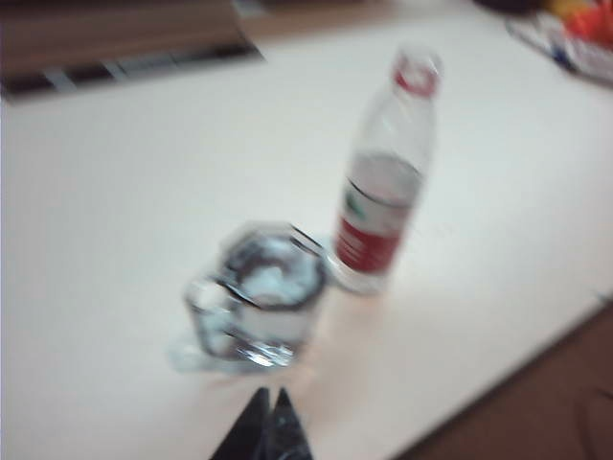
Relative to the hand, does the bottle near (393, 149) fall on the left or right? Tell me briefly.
Looks like right.
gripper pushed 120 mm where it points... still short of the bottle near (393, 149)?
Yes.
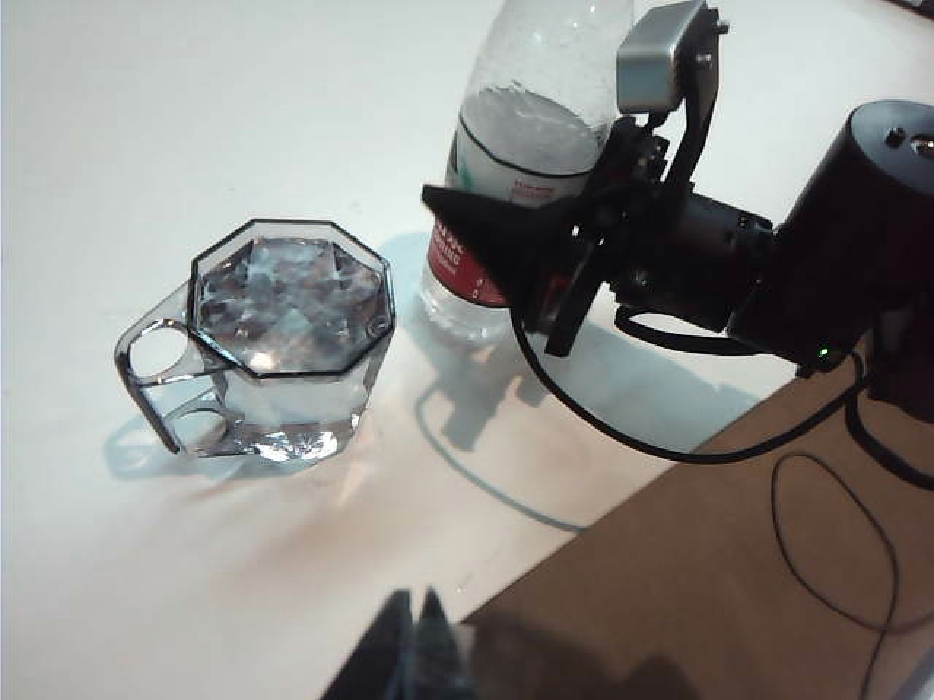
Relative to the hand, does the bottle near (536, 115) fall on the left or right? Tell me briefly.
Looks like right.
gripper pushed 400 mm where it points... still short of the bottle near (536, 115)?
No.
